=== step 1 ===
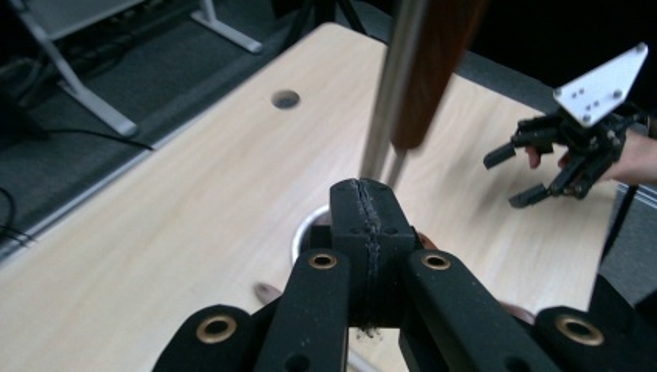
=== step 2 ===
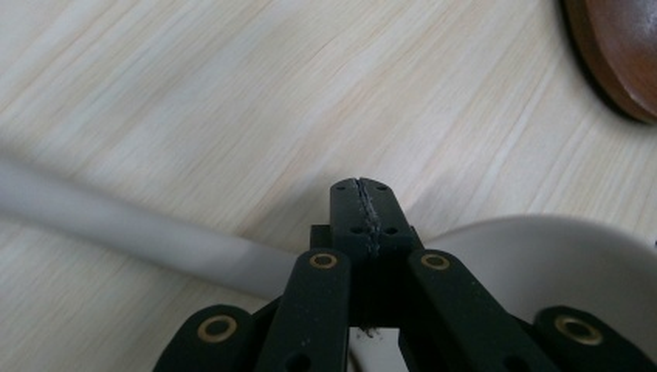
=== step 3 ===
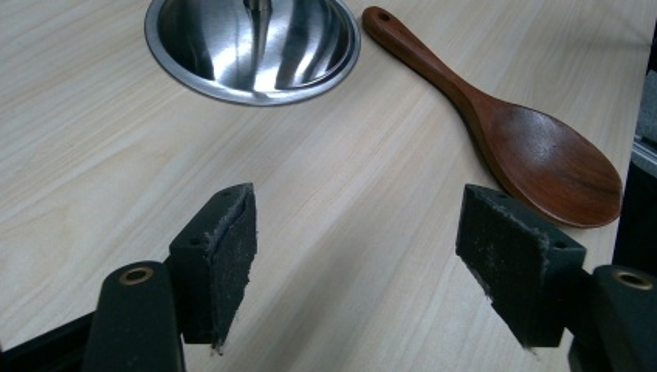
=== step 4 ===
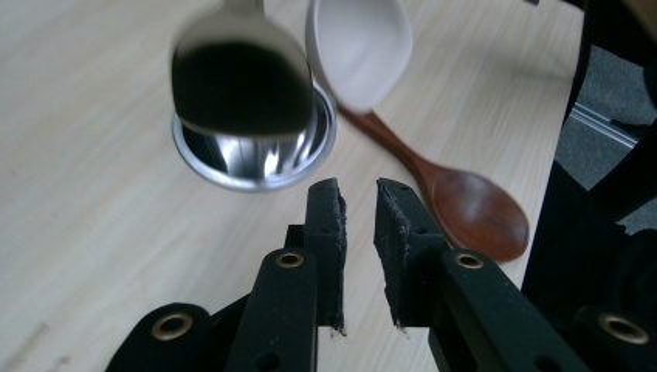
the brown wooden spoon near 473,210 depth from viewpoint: 11 inches
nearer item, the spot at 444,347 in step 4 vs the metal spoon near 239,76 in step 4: the spot at 444,347 in step 4
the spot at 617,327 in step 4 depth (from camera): 2 inches
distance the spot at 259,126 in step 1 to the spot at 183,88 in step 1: 48 inches
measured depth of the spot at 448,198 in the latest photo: 11 inches
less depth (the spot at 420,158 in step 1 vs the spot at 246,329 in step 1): the spot at 246,329 in step 1
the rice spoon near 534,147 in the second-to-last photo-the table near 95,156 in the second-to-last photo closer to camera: the table
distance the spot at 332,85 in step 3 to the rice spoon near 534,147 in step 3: 5 inches
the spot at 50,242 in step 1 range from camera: 17 inches
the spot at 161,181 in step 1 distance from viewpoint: 19 inches
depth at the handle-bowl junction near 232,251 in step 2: 4 inches
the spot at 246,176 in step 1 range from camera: 19 inches
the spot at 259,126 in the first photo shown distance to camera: 21 inches
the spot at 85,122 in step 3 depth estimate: 7 inches
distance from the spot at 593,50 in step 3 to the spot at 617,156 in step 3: 5 inches
